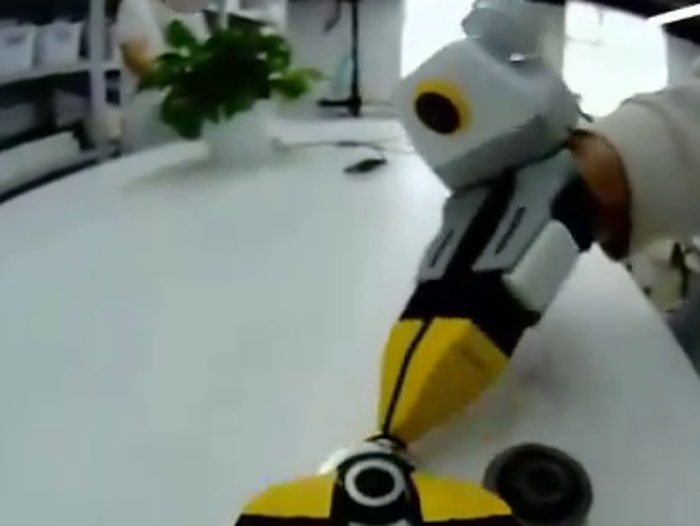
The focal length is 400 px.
- the spot at 428,366-the spot at 311,479 closer to camera: the spot at 311,479
- the spot at 212,443 depth: 0.154 metres
- the spot at 666,212 or the spot at 195,330 farther away: the spot at 195,330
- the spot at 129,326 or the spot at 275,385 in front: the spot at 275,385
- distance between the spot at 129,326 and the spot at 212,443: 0.127 metres
- 3D dist the spot at 311,479 to the spot at 666,212: 0.227 metres
